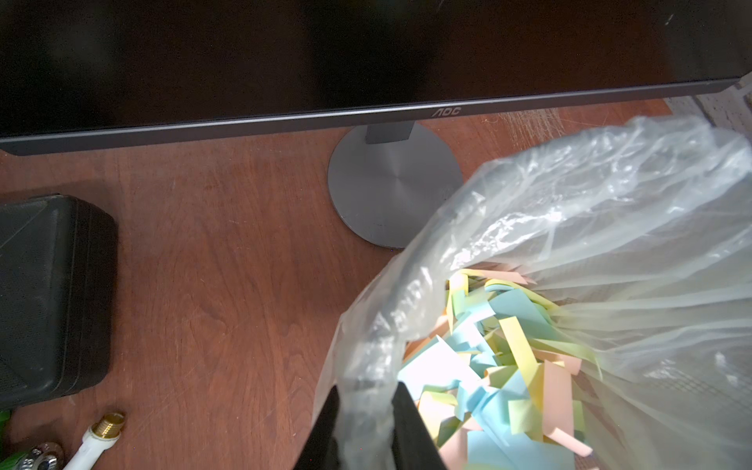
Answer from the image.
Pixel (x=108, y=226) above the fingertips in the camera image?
Yes.
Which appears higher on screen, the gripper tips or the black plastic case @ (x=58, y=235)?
The black plastic case @ (x=58, y=235) is higher in the picture.
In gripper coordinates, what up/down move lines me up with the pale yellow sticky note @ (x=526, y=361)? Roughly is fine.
You'd move 6 centimeters down.
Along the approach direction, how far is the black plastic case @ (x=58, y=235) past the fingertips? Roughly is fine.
It's 16 centimeters.
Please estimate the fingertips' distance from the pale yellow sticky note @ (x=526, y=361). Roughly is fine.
roughly 14 centimeters
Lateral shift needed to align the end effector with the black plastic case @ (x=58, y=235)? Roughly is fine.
30 centimeters left, roughly.
